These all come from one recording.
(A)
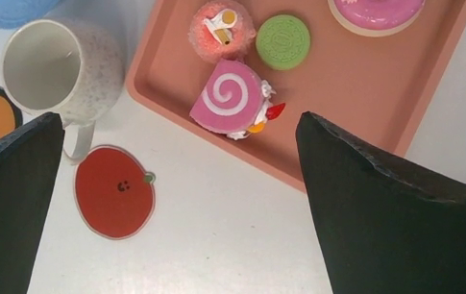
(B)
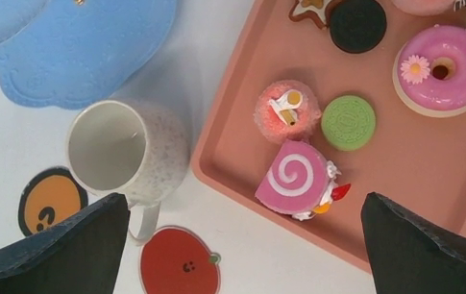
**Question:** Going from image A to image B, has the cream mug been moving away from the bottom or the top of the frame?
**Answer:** The top

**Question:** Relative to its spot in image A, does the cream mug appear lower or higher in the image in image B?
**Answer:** Lower

